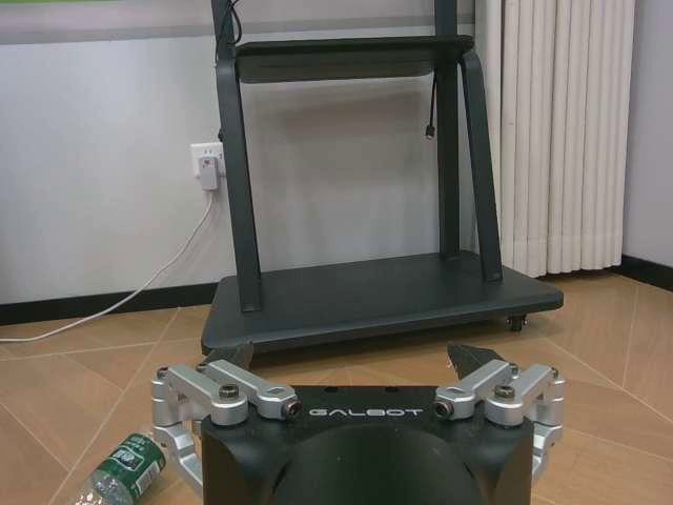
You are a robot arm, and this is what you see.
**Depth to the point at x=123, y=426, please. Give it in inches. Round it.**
That's 25 in.

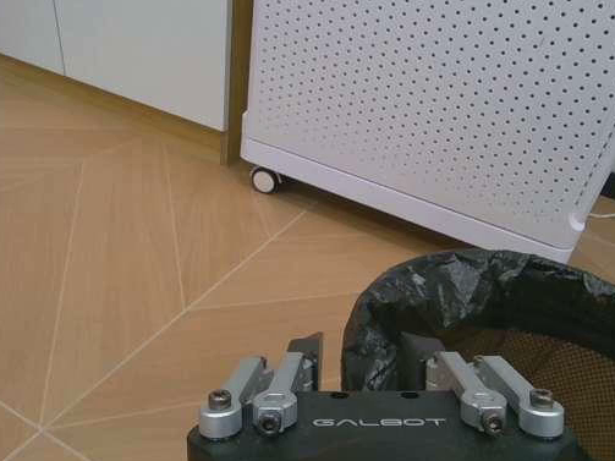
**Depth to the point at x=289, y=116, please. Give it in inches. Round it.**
That's 31 in.

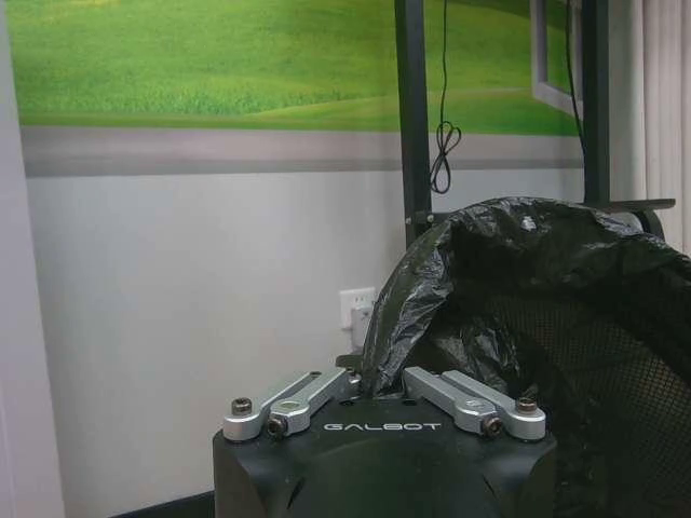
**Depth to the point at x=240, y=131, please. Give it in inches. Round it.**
That's 33 in.

